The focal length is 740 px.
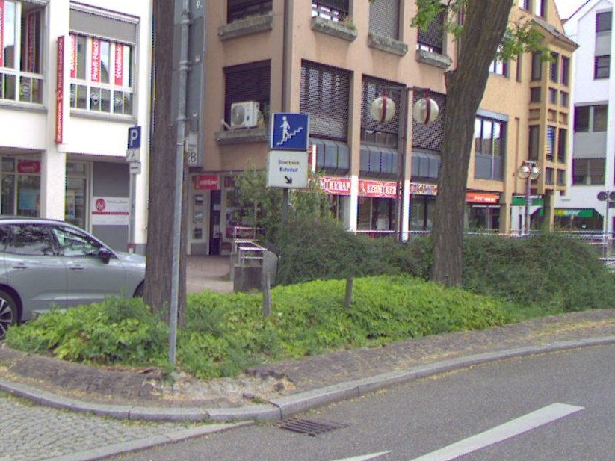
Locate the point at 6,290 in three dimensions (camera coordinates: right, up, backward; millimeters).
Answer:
(-4044, -781, -9461)

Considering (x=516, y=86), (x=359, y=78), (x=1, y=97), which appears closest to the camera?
(x=1, y=97)

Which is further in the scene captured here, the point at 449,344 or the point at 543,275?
the point at 543,275

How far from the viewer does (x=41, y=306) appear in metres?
9.76

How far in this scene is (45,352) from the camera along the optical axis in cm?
758

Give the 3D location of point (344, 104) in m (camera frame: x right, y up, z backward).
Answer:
(1.15, 4.07, -25.72)

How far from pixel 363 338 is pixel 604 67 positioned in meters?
52.9

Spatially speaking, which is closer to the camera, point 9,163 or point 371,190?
point 9,163

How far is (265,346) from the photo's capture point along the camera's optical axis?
315 inches

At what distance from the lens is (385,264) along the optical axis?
48.0 ft

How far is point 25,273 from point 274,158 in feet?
22.2

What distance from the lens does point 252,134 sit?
23804 millimetres

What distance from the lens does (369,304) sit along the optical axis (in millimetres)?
9952

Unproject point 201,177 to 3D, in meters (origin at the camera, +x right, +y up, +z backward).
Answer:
(-3.71, 1.79, -25.67)

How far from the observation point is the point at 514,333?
10.5 meters

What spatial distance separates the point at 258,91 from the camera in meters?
24.2

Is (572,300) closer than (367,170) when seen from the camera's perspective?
Yes

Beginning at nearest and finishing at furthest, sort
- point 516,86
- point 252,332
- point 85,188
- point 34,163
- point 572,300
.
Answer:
point 252,332 → point 572,300 → point 34,163 → point 85,188 → point 516,86

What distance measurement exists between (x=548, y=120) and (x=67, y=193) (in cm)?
2275

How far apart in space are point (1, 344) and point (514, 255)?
10.7m

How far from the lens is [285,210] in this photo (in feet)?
62.2

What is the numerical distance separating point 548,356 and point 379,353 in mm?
2464

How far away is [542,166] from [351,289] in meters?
28.5
